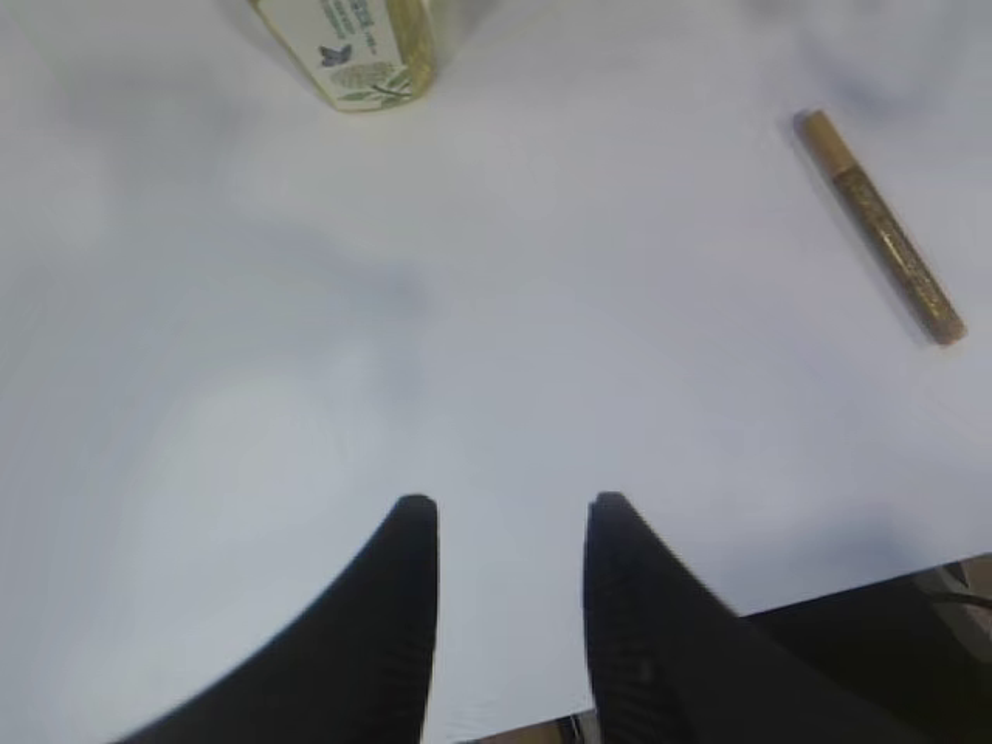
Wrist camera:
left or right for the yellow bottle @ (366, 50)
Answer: Left, no doubt.
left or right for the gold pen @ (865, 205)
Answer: Right, no doubt.
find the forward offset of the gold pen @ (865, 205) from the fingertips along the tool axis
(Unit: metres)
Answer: Approximately 0.265 m.
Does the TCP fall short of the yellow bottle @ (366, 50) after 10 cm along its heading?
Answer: Yep
